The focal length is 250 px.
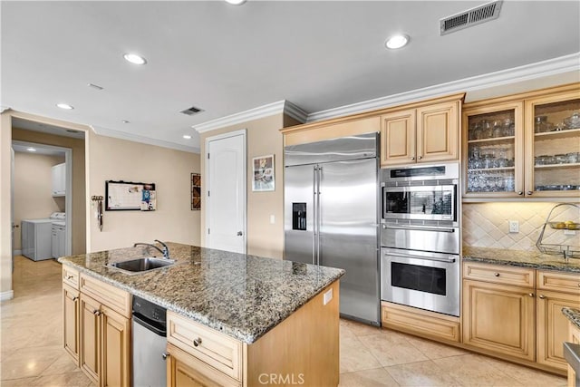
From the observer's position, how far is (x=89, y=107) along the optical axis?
331 centimetres

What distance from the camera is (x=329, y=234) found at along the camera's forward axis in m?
2.85

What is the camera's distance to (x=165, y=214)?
5188mm

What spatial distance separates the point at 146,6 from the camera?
1.58m

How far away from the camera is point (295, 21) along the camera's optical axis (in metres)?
1.71

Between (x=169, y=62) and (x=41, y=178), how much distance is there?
262 inches

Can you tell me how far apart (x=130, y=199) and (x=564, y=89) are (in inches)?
231

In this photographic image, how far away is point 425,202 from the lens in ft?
7.72

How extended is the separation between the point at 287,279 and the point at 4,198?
424 cm

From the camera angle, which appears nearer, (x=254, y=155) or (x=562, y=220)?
(x=562, y=220)

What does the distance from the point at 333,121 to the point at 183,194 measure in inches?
159

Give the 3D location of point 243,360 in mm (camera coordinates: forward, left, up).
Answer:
(913, 171, -611)

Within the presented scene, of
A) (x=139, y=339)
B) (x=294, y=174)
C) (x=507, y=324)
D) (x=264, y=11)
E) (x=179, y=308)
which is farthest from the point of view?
(x=294, y=174)

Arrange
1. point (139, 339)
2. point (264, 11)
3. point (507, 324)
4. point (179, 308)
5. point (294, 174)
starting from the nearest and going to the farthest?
1. point (179, 308)
2. point (139, 339)
3. point (264, 11)
4. point (507, 324)
5. point (294, 174)

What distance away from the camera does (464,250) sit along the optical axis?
2.43 metres

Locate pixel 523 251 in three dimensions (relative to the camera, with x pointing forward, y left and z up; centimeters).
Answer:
(235, -220, -55)

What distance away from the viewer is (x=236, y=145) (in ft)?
12.1

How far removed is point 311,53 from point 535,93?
1954mm

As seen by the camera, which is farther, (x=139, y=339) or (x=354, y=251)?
(x=354, y=251)

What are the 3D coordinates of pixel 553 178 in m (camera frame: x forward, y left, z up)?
(2.17, -2.30, 0.13)

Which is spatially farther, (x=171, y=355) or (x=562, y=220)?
(x=562, y=220)

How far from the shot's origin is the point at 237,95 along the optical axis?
293cm

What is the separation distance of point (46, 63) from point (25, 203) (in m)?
5.91
